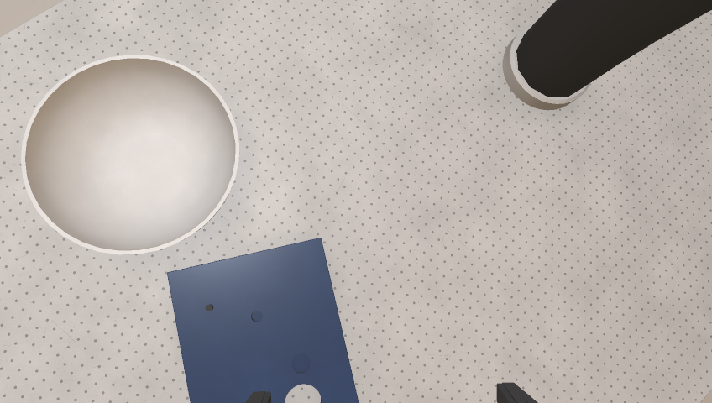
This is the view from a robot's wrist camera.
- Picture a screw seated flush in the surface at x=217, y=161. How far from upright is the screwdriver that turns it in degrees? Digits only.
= 44
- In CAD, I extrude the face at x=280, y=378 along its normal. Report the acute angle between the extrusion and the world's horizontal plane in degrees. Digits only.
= 90
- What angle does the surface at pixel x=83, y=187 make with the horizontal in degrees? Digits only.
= 42
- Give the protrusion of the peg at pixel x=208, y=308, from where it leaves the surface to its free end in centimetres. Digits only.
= 0.7
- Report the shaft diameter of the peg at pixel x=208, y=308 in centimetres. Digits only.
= 0.6
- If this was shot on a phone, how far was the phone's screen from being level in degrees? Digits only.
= 13
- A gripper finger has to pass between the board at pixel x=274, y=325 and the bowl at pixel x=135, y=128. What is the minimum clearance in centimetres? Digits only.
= 2.9
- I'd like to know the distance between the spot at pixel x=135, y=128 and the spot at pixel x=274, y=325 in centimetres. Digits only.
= 21.5
